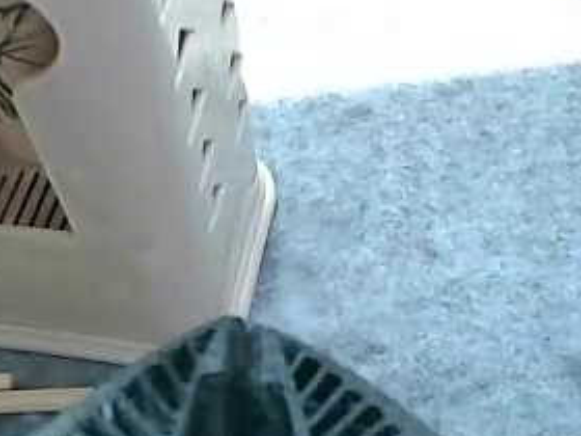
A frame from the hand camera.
Q: Pixel (x=218, y=113) is how far from pixel (x=360, y=156)? (in mm) Number only.
A: 81
Q: Can you estimate how far pixel (x=557, y=353) is from pixel (x=333, y=150)? (in mm) Number only.
A: 90
Q: how far away is pixel (x=9, y=3) from the camera in this shot
(in mm) Number only.
A: 149
Q: quick check: pixel (x=557, y=353) or pixel (x=131, y=17) closer to cam?
A: pixel (x=131, y=17)
Q: How far do you reckon pixel (x=131, y=17) is from pixel (x=92, y=140)? (in mm) Number only.
A: 29
Q: What's the camera depth reading for pixel (x=218, y=113)? (in mm) Number only.
A: 210
